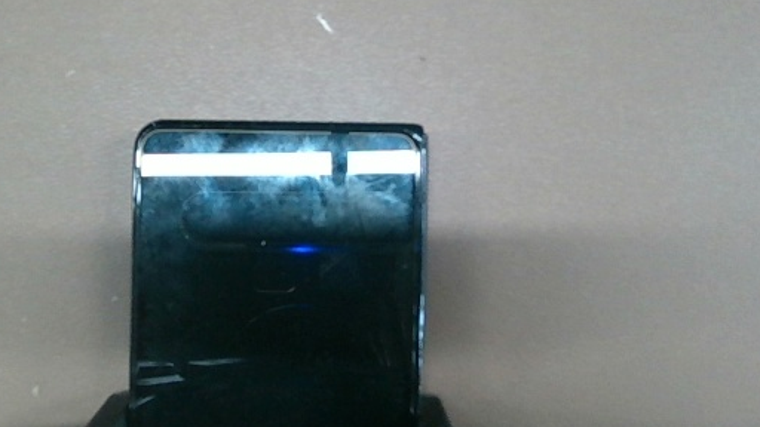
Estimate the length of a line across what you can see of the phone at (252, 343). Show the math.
Actual span ≈ 6.6 cm
Edges: (132, 340), (420, 348)
Span in pixels = √((420 - 132)² + (348 - 340)²) = 288 px
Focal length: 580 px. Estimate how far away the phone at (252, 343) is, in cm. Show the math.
Distance = focal length × actual span / span in pixels = 580 × 6.6 / 288 = 13.3 cm
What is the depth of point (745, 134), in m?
0.15
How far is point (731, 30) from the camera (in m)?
0.15
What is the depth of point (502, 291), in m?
0.15
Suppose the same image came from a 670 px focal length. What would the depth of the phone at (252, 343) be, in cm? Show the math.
Distance = focal length × actual span / span in pixels = 670 × 6.6 / 288 = 15.4 cm
